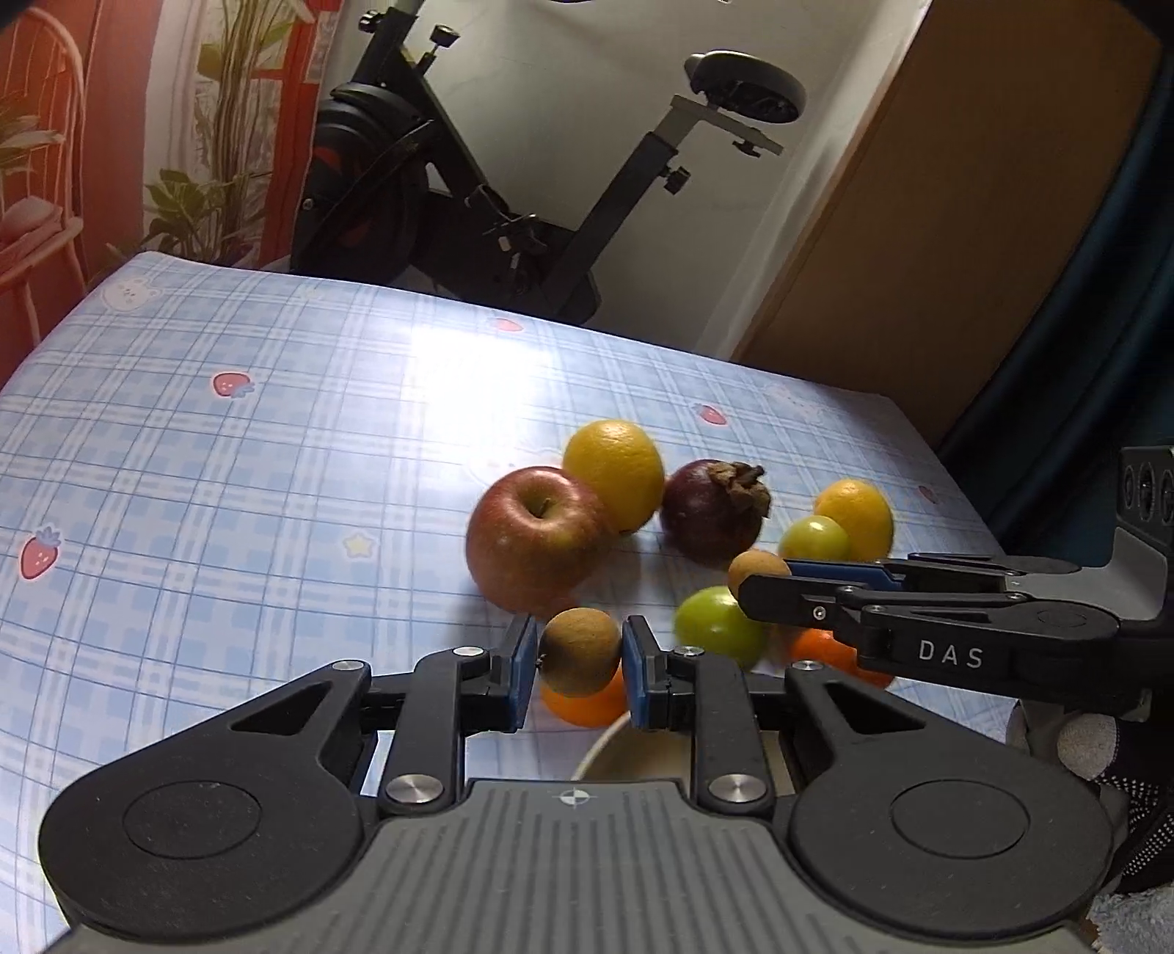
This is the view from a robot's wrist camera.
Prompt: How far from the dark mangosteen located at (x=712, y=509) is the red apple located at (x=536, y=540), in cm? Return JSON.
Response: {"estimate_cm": 11}

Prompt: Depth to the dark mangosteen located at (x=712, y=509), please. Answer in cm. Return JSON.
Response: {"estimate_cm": 27}

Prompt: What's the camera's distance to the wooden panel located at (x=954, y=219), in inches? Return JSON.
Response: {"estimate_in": 18}

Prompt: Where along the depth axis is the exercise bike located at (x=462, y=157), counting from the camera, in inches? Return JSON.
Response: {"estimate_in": 32}

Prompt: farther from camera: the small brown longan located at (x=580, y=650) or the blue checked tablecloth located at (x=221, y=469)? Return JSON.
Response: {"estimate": "blue checked tablecloth"}

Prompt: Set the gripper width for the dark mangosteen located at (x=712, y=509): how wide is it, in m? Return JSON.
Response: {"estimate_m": 0.06}

